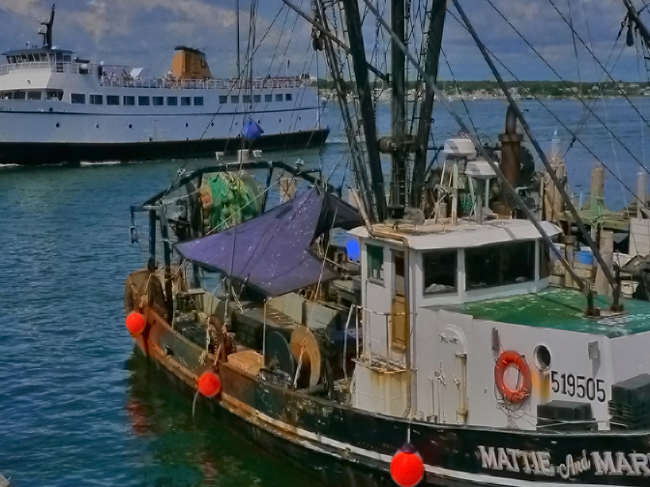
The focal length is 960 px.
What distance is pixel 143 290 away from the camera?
20379 mm

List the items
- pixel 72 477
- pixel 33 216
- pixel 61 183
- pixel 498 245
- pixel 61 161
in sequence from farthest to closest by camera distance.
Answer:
pixel 61 161 > pixel 61 183 > pixel 33 216 > pixel 72 477 > pixel 498 245

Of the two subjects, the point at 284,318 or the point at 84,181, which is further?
the point at 84,181

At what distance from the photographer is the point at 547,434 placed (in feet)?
33.2

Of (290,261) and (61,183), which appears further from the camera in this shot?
(61,183)

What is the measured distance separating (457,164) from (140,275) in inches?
376

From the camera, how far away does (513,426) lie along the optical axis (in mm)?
11091

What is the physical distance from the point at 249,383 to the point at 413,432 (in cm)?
385

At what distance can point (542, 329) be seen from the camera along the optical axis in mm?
10688

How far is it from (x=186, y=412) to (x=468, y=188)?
7.47 metres

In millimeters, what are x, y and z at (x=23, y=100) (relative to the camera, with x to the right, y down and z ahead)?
(-23400, -11141, 76092)

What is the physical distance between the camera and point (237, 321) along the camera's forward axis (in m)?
17.5

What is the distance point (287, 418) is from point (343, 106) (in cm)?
465

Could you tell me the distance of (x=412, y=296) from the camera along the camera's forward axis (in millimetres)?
12113

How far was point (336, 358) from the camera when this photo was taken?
14.7 metres

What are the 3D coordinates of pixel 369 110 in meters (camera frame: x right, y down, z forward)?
(0.68, -2.00, 14.55)

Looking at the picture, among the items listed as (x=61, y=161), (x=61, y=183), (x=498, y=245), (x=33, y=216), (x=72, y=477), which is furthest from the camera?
(x=61, y=161)

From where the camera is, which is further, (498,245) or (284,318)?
(284,318)

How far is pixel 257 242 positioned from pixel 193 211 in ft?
15.6

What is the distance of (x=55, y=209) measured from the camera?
52.2 m

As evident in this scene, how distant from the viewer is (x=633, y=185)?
5364cm

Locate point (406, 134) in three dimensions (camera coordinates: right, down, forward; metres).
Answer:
(1.25, -1.65, 14.70)

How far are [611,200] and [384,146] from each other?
115 ft
